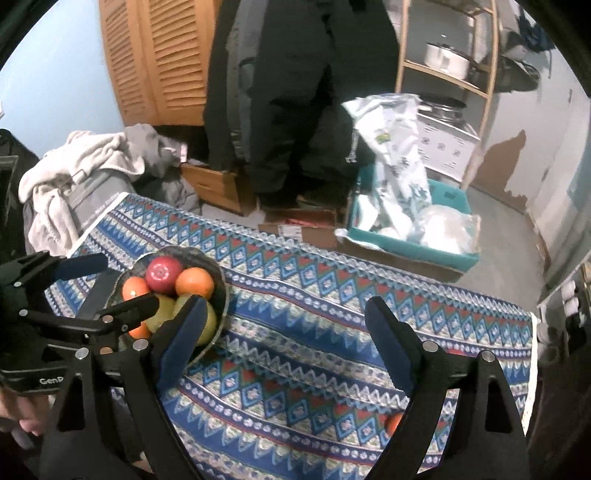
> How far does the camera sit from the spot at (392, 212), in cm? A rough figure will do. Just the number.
50
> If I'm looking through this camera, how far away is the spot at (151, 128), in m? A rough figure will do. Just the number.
0.74
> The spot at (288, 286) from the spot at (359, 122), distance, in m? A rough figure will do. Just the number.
0.35
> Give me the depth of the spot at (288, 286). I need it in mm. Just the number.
354
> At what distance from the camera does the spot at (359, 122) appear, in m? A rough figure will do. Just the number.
0.41
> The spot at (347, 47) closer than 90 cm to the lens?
yes
